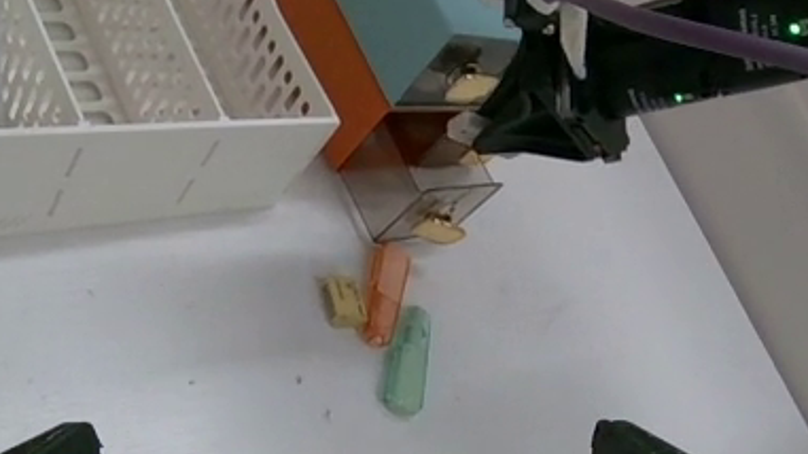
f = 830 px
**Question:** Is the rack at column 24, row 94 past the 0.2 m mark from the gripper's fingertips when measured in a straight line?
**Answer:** yep

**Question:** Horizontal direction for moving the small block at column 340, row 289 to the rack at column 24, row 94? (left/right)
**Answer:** left

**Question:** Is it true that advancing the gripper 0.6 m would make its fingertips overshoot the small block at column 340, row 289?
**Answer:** yep

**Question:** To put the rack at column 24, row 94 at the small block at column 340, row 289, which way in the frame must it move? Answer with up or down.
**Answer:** down

